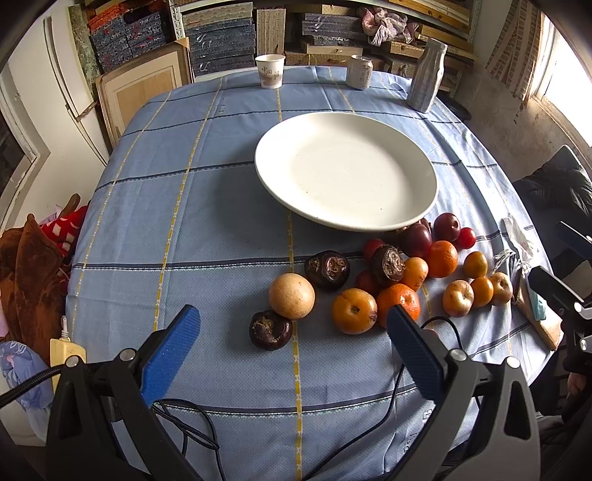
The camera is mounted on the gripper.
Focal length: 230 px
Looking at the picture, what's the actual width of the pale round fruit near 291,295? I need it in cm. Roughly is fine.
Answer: roughly 4 centimeters
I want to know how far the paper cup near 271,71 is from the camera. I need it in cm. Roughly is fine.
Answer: Estimated at 43 centimeters.
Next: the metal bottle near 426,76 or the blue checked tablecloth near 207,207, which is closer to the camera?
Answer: The blue checked tablecloth sits closer.
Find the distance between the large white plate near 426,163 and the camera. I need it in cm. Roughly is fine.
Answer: Roughly 28 centimeters from the viewpoint.
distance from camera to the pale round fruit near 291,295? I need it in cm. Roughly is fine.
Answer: Close to 20 centimeters.
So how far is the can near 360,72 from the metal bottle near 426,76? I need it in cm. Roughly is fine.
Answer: Around 17 centimeters.
